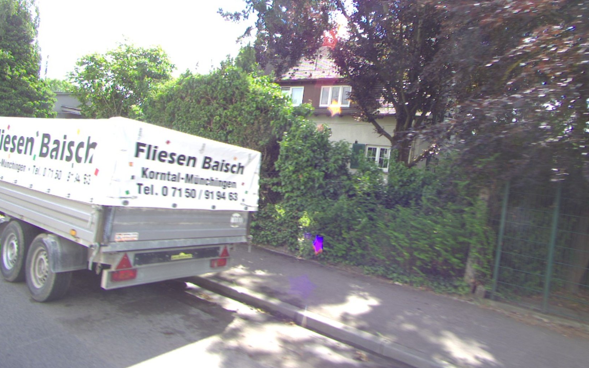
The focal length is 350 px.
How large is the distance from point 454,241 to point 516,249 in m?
1.04

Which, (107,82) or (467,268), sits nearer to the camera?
(467,268)

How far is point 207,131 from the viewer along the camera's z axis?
865cm

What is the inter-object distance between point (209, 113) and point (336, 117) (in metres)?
9.89

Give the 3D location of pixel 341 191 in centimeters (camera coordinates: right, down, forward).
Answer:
(89, 13, 656)

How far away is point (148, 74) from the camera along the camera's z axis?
32.4 ft

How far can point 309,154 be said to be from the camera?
634cm

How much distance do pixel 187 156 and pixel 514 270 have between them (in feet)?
16.5

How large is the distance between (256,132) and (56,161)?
4.11 m

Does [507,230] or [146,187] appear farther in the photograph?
[507,230]

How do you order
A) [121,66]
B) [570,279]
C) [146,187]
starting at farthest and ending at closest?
[121,66] → [570,279] → [146,187]

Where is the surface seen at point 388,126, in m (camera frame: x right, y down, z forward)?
(4.14, -2.43, 15.28)

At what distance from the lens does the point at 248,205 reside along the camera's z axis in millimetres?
4332

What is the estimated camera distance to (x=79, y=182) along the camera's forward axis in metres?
3.15

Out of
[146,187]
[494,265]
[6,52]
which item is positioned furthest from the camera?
[6,52]

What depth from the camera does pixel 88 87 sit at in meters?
13.3

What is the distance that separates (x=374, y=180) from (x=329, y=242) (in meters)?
1.45

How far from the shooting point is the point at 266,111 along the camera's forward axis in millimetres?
7955

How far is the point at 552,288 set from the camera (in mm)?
5073

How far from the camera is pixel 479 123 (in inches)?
185

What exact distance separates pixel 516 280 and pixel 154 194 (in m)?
5.21

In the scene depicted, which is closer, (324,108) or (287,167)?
(287,167)

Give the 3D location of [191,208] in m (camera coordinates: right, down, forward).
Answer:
(-1.04, 0.24, 3.62)
